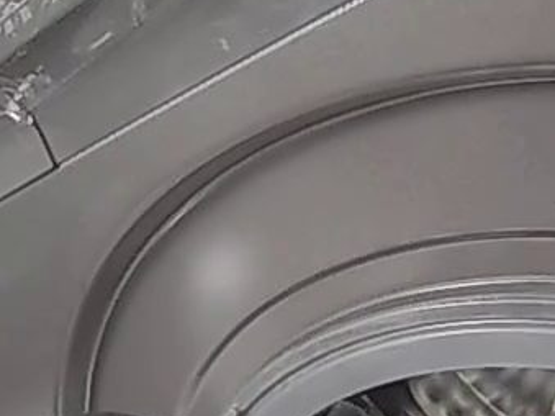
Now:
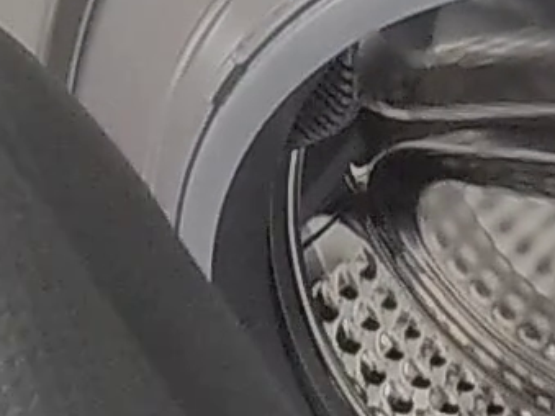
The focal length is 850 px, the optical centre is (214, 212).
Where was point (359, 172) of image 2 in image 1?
hidden
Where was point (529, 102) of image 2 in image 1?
hidden
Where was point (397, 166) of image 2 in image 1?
hidden
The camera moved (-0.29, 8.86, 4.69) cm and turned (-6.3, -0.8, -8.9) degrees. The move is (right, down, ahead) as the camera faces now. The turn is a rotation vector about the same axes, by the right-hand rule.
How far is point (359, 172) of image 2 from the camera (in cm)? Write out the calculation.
Same point in image 1: hidden, so can't triangulate
Estimated depth ~ 63.4 cm
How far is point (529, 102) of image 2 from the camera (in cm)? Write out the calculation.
Same point in image 1: hidden, so can't triangulate
Estimated depth ~ 53.0 cm
